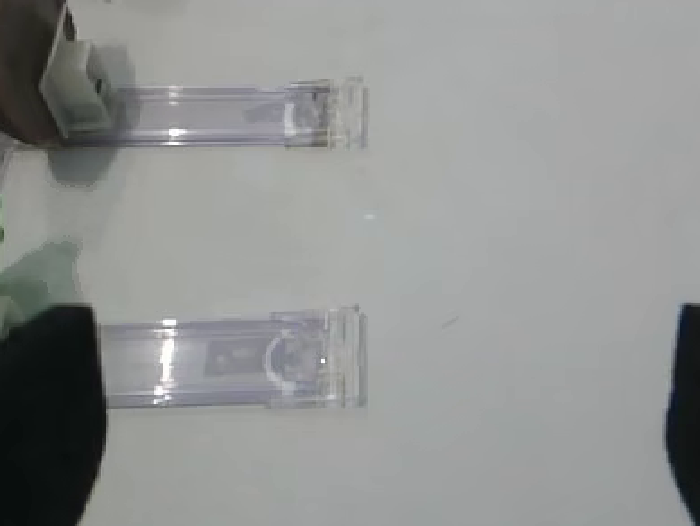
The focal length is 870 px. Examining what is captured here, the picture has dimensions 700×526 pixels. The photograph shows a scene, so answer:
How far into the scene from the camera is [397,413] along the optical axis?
33.6 centimetres

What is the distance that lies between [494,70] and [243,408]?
205 millimetres

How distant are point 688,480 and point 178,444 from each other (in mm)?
246

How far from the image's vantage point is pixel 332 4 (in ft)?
1.49

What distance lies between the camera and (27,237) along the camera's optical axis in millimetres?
388

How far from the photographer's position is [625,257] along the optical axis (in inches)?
14.41

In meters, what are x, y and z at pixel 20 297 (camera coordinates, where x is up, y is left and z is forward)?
(-0.013, 0.135, 0.372)

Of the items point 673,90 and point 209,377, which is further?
point 673,90

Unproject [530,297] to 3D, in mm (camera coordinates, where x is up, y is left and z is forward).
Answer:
(-14, -74, 359)

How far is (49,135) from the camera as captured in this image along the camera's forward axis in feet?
1.28

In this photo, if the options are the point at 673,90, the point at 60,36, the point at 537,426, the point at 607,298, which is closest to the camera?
the point at 537,426

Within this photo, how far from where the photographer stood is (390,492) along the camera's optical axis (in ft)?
1.05

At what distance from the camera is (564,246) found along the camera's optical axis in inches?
14.58

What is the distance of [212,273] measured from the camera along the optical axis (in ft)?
1.22

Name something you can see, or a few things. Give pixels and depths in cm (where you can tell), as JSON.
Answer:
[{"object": "clear slotted rack", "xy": [232, 363]}, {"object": "spare meat patty", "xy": [9, 38], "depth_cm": 34.9}]

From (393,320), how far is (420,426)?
0.147 feet

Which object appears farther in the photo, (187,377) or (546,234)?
(546,234)

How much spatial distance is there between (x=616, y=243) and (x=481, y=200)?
0.06m
